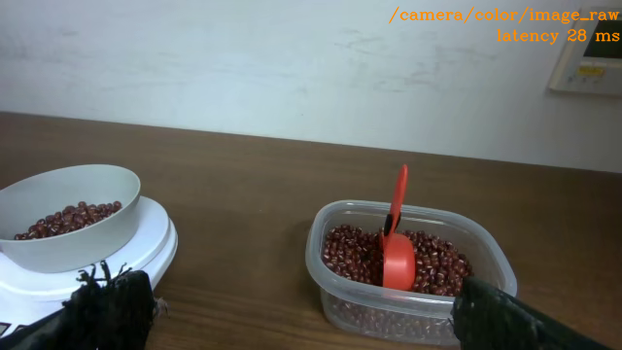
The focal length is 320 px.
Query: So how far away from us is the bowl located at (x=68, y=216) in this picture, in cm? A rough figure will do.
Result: 30 centimeters
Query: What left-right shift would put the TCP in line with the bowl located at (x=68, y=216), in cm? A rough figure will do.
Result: 23 centimeters to the left
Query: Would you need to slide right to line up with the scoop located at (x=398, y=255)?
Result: yes
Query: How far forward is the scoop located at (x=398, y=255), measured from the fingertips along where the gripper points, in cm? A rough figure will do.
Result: 14 centimeters
